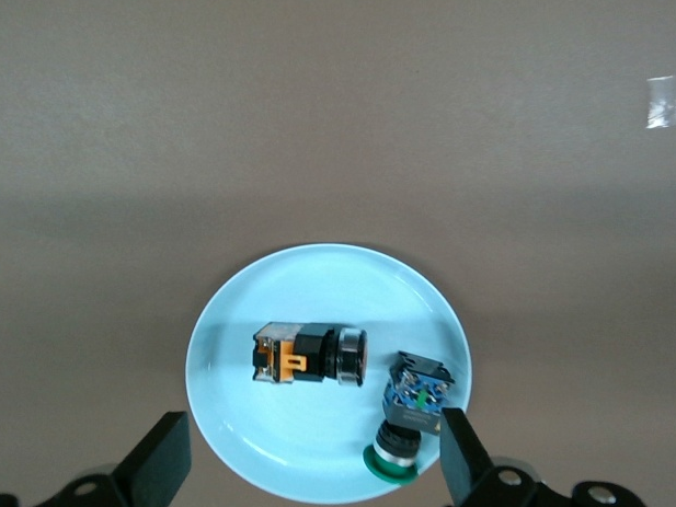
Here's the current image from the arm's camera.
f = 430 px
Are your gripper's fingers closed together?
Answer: No, they're apart.
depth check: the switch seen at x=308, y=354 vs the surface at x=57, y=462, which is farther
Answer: The surface at x=57, y=462, by depth.
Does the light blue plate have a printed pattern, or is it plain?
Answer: The plate is plain, with a smooth, shiny surface.
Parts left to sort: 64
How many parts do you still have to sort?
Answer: I have 64 parts left to sort.
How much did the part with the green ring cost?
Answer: I can't tell its price from the photo.
